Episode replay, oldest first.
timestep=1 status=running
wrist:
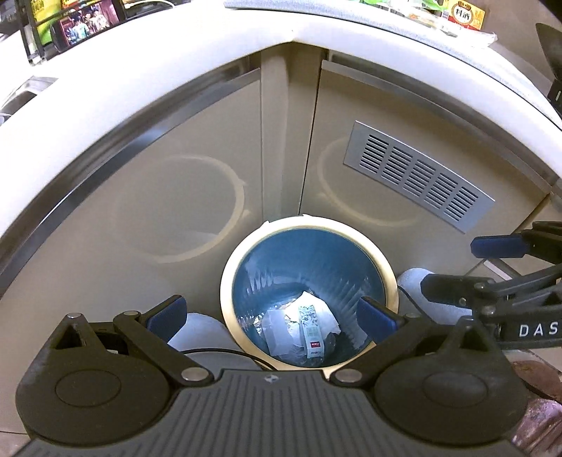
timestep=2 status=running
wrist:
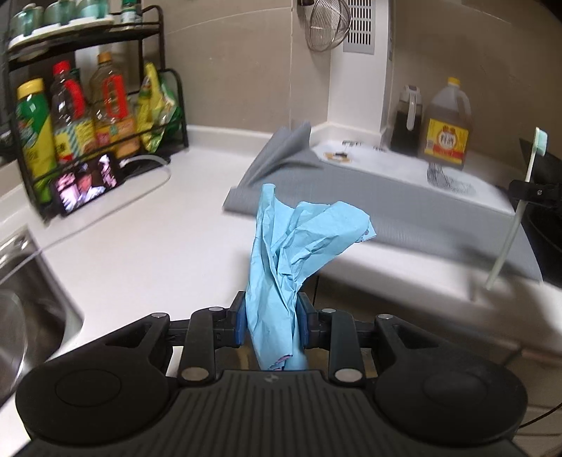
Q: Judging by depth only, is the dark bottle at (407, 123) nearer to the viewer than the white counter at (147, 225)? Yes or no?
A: No
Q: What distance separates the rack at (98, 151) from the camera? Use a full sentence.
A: The distance from the camera to the rack at (98, 151) is 41.7 cm.
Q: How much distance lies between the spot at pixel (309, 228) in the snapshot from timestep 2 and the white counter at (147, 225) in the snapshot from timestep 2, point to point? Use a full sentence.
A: Measured in 3D, the distance from the spot at pixel (309, 228) in the snapshot from timestep 2 to the white counter at (147, 225) in the snapshot from timestep 2 is 30.3 cm.
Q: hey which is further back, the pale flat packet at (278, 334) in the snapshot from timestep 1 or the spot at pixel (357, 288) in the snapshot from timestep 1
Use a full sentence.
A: Between the pale flat packet at (278, 334) in the snapshot from timestep 1 and the spot at pixel (357, 288) in the snapshot from timestep 1, the greater distance from the camera belongs to the pale flat packet at (278, 334) in the snapshot from timestep 1.
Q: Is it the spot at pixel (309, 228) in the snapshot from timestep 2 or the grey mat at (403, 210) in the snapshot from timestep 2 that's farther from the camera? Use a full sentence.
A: Comparing how far the spot at pixel (309, 228) in the snapshot from timestep 2 and the grey mat at (403, 210) in the snapshot from timestep 2 are from the camera, the farther is the grey mat at (403, 210) in the snapshot from timestep 2.
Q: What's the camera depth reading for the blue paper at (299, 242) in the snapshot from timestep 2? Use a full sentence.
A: In camera coordinates, the blue paper at (299, 242) in the snapshot from timestep 2 has a depth of 13.1 cm.
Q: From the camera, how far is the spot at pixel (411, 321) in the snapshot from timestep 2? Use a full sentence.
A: The depth of the spot at pixel (411, 321) in the snapshot from timestep 2 is 31.7 cm.
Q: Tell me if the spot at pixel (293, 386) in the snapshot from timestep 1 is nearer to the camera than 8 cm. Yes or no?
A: Yes
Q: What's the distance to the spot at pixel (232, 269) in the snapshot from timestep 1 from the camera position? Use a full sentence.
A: The photo places the spot at pixel (232, 269) in the snapshot from timestep 1 at a depth of 41.1 cm.
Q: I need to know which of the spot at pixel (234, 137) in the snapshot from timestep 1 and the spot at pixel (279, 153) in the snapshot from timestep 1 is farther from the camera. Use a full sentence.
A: Of the spot at pixel (234, 137) in the snapshot from timestep 1 and the spot at pixel (279, 153) in the snapshot from timestep 1, the more remote from the camera is the spot at pixel (279, 153) in the snapshot from timestep 1.
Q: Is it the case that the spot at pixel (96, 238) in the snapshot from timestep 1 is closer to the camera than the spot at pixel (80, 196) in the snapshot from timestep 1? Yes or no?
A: No
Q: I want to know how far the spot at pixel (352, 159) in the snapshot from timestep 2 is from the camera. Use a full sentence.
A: The spot at pixel (352, 159) in the snapshot from timestep 2 has a depth from the camera of 55.7 cm.
